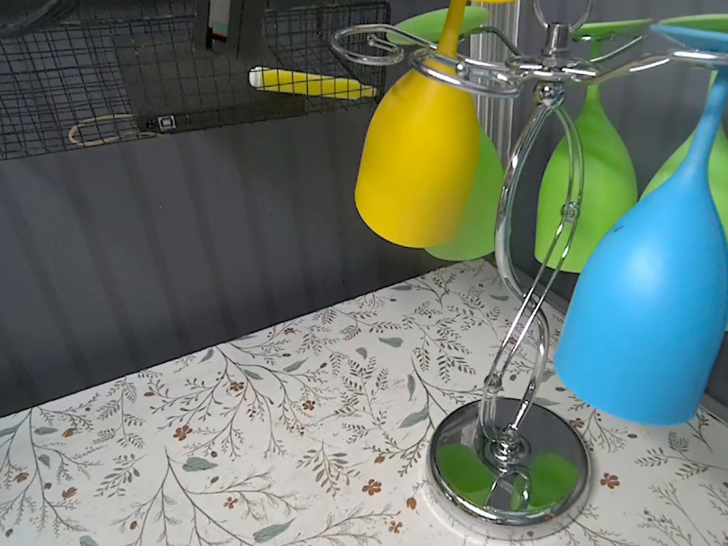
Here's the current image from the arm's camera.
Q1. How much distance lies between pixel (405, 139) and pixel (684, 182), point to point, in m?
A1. 0.162 m

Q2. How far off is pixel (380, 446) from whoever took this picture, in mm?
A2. 514 mm

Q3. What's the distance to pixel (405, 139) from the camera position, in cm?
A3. 34.6 cm

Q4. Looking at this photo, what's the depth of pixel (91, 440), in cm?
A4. 56.1 cm

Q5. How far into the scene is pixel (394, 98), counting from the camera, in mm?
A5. 347 mm

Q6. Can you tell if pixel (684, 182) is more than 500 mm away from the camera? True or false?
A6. false

